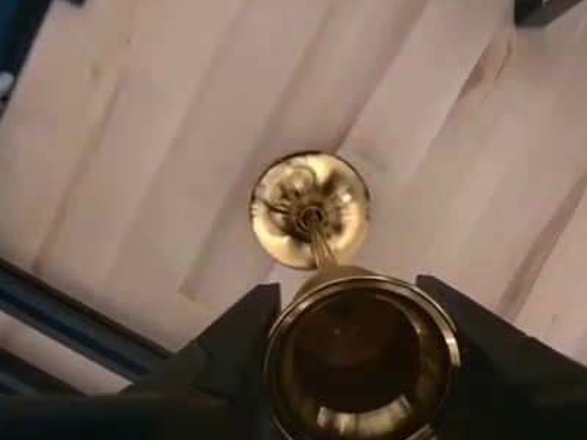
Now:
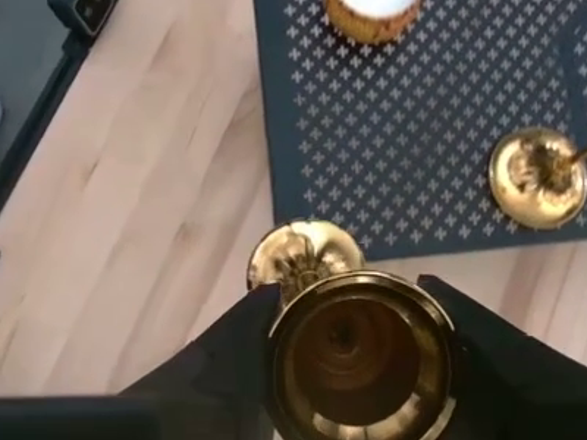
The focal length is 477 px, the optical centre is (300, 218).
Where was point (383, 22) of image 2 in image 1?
out of view
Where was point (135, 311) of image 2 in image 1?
[288, 69]
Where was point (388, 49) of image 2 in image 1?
out of view
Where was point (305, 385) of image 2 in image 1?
on the gripper
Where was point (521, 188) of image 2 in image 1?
out of view
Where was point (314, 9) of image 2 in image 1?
out of view
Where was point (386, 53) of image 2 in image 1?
out of view
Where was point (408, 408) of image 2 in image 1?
moved
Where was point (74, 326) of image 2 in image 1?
[200, 84]
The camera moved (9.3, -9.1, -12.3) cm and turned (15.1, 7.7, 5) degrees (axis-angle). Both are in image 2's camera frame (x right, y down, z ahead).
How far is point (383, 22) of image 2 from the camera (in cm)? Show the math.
In image 1: out of view, so can't triangulate
Estimated depth ≈ 28.7 cm
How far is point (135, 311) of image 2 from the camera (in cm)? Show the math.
In image 1: (288, 69)
Lens distortion: small
Corrected for the turn = (288, 69) rotated by (-15.1, -7.7, -5) degrees = (218, 203)
Parallax in y = 203 − 311 = -108 px
Pixels from centre = 203 − 218 = -15 px
Depth = (focal length × move down − pixels from centre × move ahead) ÷ parallax = (477 × (-9.1) − (-15) × (-12.3)) ÷ (-108) = (-4340.7 − 184.5) ÷ (-108) = -4525.2 ÷ (-108) = 41.9 cm
